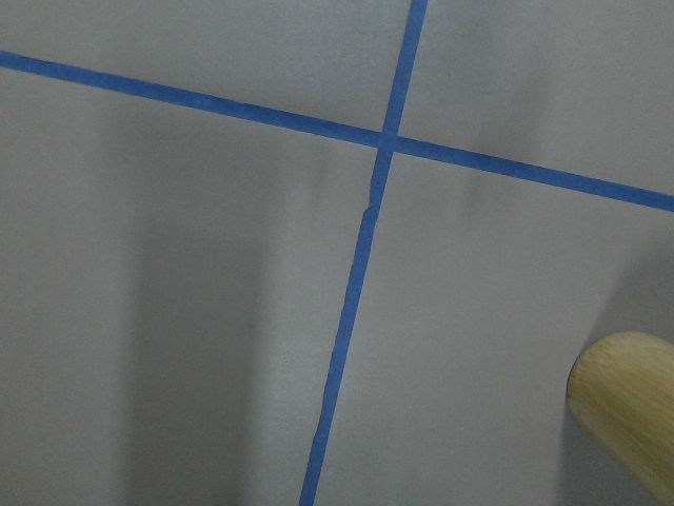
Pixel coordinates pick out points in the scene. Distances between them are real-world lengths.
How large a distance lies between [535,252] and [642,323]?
0.09m

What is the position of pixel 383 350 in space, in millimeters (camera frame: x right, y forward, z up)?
(31, 330, -67)

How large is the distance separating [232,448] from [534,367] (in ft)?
0.71

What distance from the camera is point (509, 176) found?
12.39 inches

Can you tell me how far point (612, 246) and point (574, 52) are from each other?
0.13 meters

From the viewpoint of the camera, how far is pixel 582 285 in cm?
32.3

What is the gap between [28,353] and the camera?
13.05 inches

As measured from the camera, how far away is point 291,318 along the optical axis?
328 mm

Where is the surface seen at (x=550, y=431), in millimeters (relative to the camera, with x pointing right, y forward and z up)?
(147, 337, -125)

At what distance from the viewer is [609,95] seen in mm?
308

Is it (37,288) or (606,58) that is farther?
(37,288)

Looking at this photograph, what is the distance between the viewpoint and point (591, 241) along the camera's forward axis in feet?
1.05

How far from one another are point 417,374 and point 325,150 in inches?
6.41

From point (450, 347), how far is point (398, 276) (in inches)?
2.37

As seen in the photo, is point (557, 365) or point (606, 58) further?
point (557, 365)

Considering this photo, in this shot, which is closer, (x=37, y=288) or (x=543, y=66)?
(x=543, y=66)

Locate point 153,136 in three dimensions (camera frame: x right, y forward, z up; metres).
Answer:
(-0.119, 0.313, 0.074)

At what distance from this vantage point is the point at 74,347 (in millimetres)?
331

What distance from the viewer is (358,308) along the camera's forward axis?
32.7 centimetres

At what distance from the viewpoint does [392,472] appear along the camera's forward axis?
342mm

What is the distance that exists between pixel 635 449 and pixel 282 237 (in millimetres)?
234
